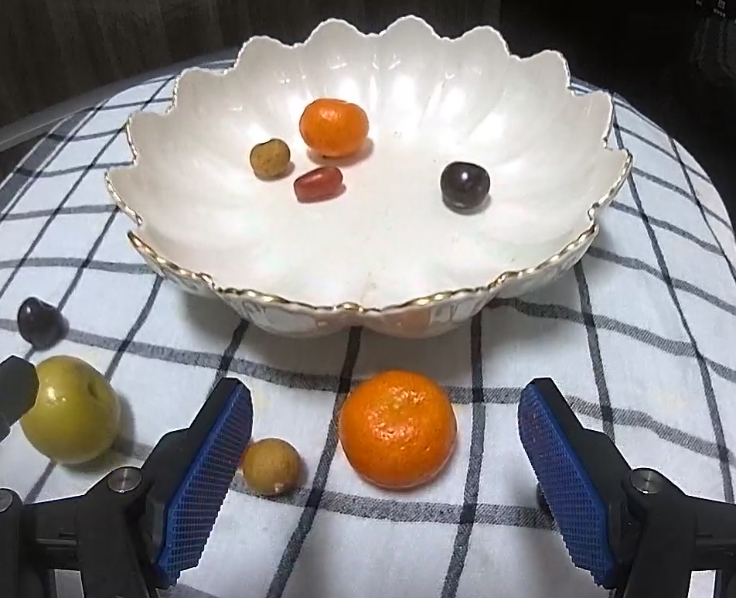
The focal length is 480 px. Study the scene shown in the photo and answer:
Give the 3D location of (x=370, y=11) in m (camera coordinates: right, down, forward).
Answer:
(0.001, -0.437, 0.635)

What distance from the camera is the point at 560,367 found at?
0.679ft

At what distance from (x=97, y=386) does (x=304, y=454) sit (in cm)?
9.5

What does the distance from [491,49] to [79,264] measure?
12.78 inches

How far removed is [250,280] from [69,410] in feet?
0.38

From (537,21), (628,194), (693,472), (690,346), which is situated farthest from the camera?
(537,21)

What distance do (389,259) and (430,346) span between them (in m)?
0.06

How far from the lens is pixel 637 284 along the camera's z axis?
23.1cm

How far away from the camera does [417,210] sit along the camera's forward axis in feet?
0.90

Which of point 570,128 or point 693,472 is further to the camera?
point 570,128

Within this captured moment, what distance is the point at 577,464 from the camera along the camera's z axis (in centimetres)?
8.4

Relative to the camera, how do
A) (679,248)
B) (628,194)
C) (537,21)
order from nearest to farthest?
(679,248)
(628,194)
(537,21)

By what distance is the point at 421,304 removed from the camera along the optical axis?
153 mm

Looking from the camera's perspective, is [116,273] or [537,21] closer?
[116,273]

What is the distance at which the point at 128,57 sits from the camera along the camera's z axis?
553mm

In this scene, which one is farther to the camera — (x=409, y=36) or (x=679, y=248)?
(x=409, y=36)

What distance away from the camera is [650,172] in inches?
11.50

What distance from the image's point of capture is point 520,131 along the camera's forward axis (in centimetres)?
29.2

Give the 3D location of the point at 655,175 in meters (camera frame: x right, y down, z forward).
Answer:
(0.207, -0.085, 0.289)

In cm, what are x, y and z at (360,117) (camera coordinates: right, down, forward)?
(-0.5, -11.7, 29.3)

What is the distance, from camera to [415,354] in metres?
0.22

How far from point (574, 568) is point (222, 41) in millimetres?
711

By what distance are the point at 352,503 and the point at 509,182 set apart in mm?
209
